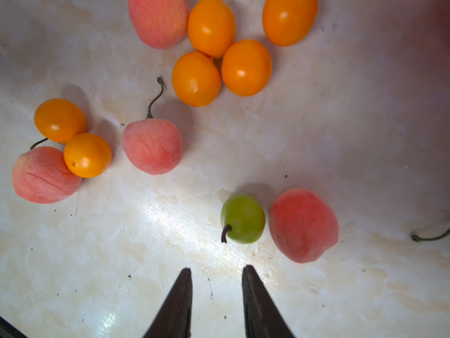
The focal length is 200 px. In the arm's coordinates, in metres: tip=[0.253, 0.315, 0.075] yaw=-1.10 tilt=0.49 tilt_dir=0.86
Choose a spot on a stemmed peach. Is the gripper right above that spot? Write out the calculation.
Stemmed peach: pixel (152, 146)
Spot straight below the gripper: (230, 231)
Gap right in the picture ≈ -0.044 m
Gap up in the picture ≈ 0.062 m
Picture right, in the arm's axes = (cos(yaw), sin(yaw)) = (cos(-1.10), sin(-1.10)) = (0.454, -0.891)
Picture up, in the arm's axes = (-sin(yaw), cos(yaw)) = (0.891, 0.454)
Move = gap right · picture right + gap up · picture up = -0.044 · (0.454, -0.891) + 0.062 · (0.891, 0.454) = (0.035, 0.067) m
Goal = tip + move = (0.253, 0.315) + (0.035, 0.067) = (0.288, 0.382) m
Distance to move = √(0.035² + 0.067²) = 0.076 m
Lined up (within 0.02 m)? 0.076 ≥ 0.02, so no
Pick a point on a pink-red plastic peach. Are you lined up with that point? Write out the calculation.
Pink-red plastic peach: pixel (303, 224)
Spot straight below the gripper: (230, 231)
Gap right in the picture ≈ 0.046 m
Gap up in the picture ≈ 0.019 m
Picture right, in the arm's axes = (cos(yaw), sin(yaw)) = (cos(-1.10), sin(-1.10)) = (0.454, -0.891)
Picture up, in the arm's axes = (-sin(yaw), cos(yaw)) = (0.891, 0.454)
Move = gap right · picture right + gap up · picture up = 0.046 · (0.454, -0.891) + 0.019 · (0.891, 0.454) = (0.038, -0.032) m
Goal = tip + move = (0.253, 0.315) + (0.038, -0.032) = (0.291, 0.283) m
Distance to move = √(0.038² + (-0.032)²) = 0.050 m
Lined up (within 0.02 m)? 0.050 ≥ 0.02, so no
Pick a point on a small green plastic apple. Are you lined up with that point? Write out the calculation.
Small green plastic apple: pixel (242, 218)
Spot straight below the gripper: (230, 231)
Gap right in the picture ≈ 0.011 m
Gap up in the picture ≈ 0.019 m
Picture right, in the arm's axes = (cos(yaw), sin(yaw)) = (cos(-1.10), sin(-1.10)) = (0.454, -0.891)
Picture up, in the arm's axes = (-sin(yaw), cos(yaw)) = (0.891, 0.454)
Move = gap right · picture right + gap up · picture up = 0.011 · (0.454, -0.891) + 0.019 · (0.891, 0.454) = (0.022, -0.001) m
Goal = tip + move = (0.253, 0.315) + (0.022, -0.001) = (0.275, 0.314) m
Distance to move = √(0.022² + (-0.001)²) = 0.022 m
Lined up (within 0.02 m)? 0.022 ≥ 0.02, so no
